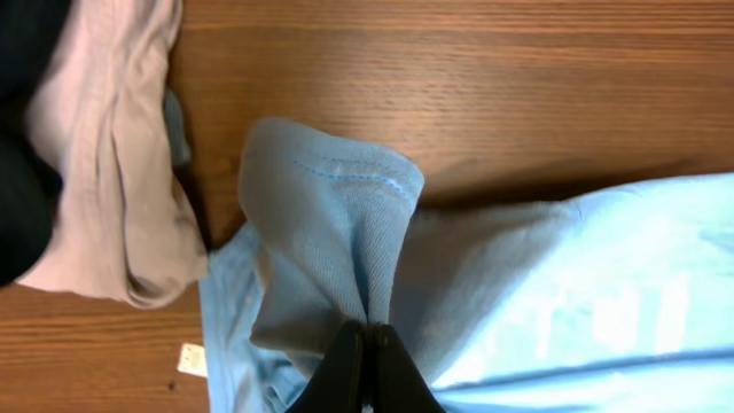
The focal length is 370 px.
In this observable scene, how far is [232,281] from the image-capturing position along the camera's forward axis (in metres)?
0.290

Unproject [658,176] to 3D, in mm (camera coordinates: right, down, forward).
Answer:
(238, -26, 302)

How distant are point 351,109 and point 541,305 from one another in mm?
229

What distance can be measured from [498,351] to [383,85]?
0.244 metres

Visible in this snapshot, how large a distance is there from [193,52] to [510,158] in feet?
0.801

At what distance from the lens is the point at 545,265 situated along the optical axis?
0.984 ft

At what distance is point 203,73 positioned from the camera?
25.8 cm

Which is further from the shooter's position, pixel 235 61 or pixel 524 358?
pixel 524 358

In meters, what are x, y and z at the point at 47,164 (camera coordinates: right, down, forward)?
(-0.182, -0.024, 0.209)

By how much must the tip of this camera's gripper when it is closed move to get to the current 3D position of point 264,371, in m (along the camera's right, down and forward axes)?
(-0.085, 0.101, 0.210)

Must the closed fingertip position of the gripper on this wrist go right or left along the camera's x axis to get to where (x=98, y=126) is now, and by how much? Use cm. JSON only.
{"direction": "left", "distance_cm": 15.1}

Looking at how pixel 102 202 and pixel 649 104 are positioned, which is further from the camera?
pixel 649 104

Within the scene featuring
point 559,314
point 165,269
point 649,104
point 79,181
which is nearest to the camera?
point 79,181

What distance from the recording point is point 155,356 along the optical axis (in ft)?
0.980

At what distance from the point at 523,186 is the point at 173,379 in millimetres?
325

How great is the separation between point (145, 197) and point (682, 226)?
1.331 feet

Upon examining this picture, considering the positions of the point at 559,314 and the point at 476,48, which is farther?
the point at 559,314

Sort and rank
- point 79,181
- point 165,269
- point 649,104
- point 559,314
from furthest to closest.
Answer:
1. point 559,314
2. point 649,104
3. point 165,269
4. point 79,181

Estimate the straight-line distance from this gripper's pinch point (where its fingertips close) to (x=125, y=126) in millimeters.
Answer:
196

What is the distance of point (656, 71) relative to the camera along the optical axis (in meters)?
0.285

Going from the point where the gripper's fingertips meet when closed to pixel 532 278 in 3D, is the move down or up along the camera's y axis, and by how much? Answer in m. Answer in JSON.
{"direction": "down", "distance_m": 0.024}

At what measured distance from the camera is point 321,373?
0.217 ft

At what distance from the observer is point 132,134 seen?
21.2 centimetres

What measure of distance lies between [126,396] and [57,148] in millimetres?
213

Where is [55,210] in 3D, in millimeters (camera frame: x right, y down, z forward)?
(-183, 2, 216)

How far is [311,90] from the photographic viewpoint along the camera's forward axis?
26.6cm

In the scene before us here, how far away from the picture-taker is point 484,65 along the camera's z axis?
0.897 feet
